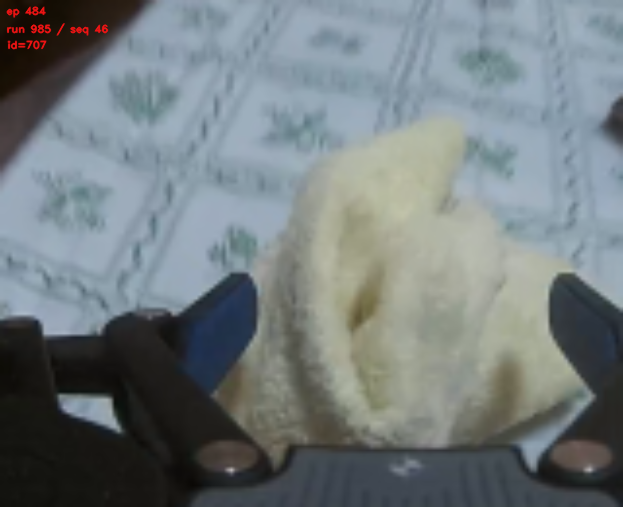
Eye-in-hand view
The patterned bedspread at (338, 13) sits 39.7 centimeters from the camera.
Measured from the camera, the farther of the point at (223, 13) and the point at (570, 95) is the point at (223, 13).
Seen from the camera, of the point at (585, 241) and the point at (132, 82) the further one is the point at (132, 82).
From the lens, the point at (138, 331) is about 9.9 centimeters away.
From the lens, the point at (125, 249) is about 27.4 centimeters away.
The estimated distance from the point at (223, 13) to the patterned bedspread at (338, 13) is 8.1 centimeters.
